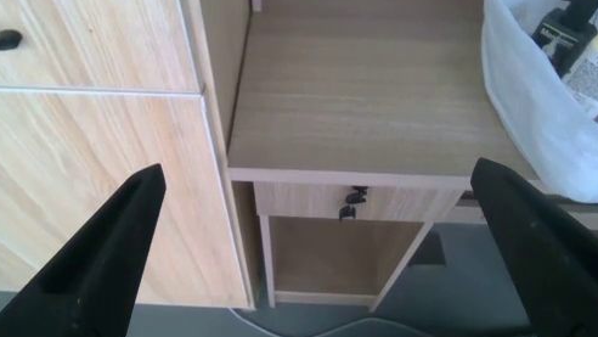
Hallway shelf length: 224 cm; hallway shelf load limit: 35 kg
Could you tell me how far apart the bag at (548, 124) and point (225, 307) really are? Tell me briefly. Measured point to point, the bag at (548, 124) and point (225, 307) are 89.1 centimeters apart.
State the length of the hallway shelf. 224 cm
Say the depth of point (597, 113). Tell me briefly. The depth of point (597, 113) is 50.6 centimeters.
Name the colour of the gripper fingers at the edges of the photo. Black
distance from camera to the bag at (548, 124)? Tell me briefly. From the viewpoint of this photo, the bag at (548, 124) is 46.5 centimeters away.
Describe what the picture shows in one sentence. Between two dark gripper fingers, a light wood desk with a small drawer and keys in its lock stands beside a pale wooden cabinet, with a whitish plastic bag holding bottles on the desktop.
